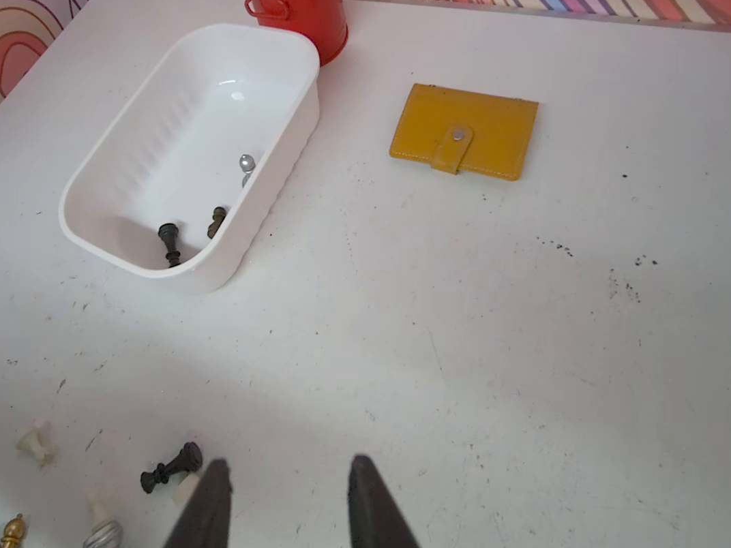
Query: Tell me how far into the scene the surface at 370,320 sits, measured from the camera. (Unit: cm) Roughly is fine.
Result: 35 centimetres.
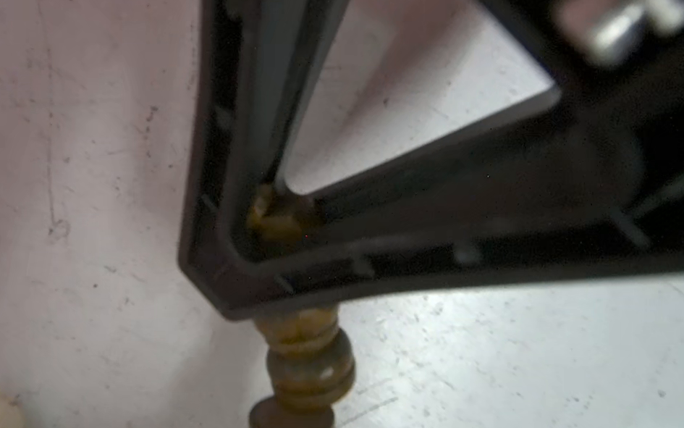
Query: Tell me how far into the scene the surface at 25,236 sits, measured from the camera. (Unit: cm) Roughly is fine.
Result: 10 centimetres.
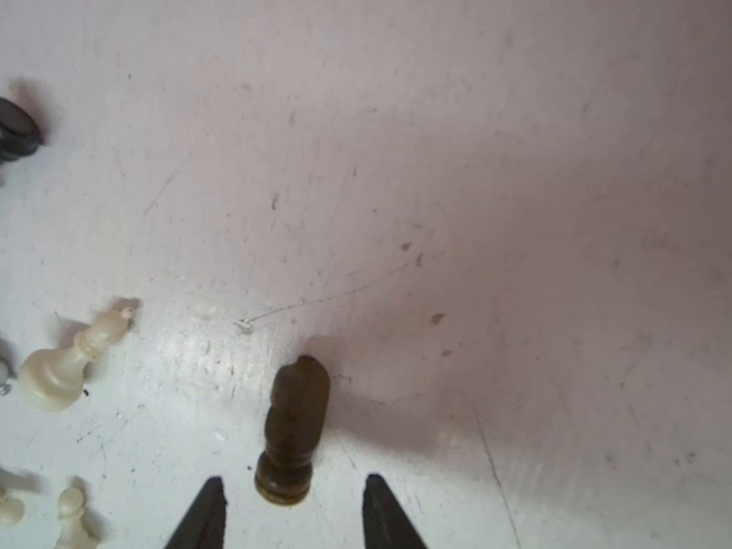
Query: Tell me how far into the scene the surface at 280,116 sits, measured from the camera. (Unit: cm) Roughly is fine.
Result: 11 centimetres.
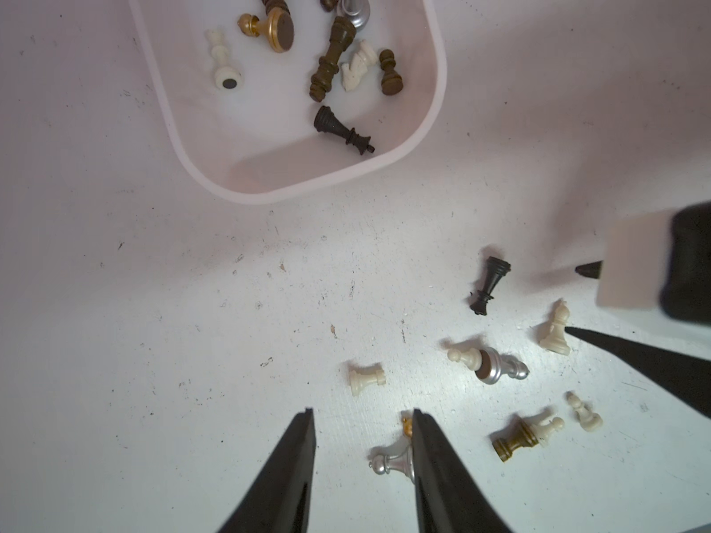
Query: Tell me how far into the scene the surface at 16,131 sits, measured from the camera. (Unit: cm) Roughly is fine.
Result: 24 centimetres.
